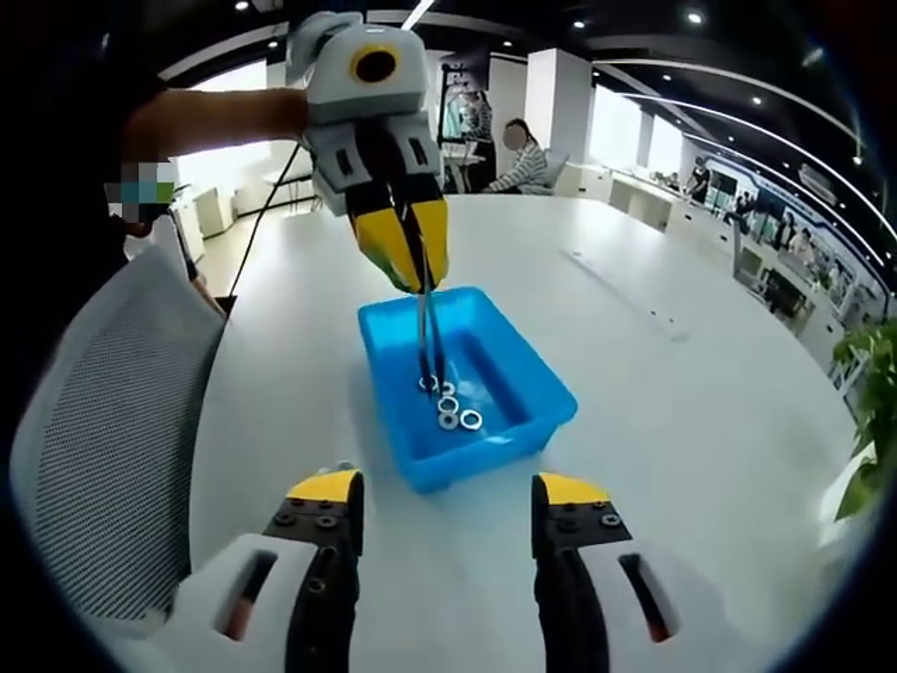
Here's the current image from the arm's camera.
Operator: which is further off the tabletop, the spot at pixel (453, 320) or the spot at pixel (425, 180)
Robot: the spot at pixel (425, 180)
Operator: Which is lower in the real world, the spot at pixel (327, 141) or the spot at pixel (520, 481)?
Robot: the spot at pixel (520, 481)
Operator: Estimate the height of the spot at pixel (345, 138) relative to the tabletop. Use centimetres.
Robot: about 20.1 centimeters
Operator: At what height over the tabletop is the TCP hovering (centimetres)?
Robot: about 7.2 centimeters
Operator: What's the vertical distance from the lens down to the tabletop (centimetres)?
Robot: about 20.0 centimeters
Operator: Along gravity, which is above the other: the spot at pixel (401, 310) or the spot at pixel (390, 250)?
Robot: the spot at pixel (390, 250)
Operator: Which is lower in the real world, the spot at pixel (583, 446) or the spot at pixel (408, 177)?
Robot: the spot at pixel (583, 446)
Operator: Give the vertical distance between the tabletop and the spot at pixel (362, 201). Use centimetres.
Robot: about 16.5 centimeters
